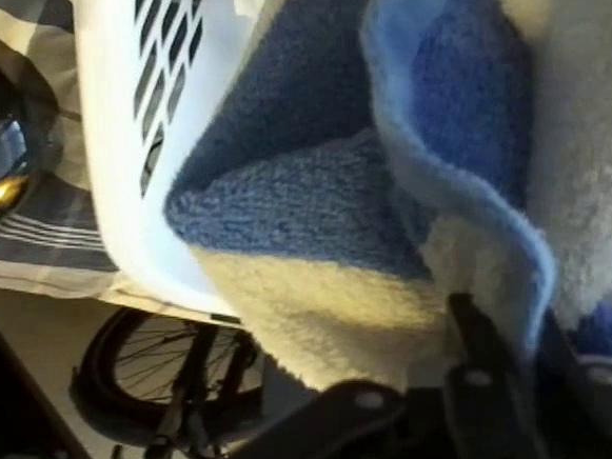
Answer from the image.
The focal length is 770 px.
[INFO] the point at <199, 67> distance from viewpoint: 24 inches
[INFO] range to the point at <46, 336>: 62 inches
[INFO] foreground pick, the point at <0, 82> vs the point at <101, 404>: the point at <0, 82>
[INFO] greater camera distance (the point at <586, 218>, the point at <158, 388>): the point at <158, 388>
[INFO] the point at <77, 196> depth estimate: 30 inches
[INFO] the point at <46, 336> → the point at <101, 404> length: 8 inches
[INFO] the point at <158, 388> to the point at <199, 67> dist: 42 inches
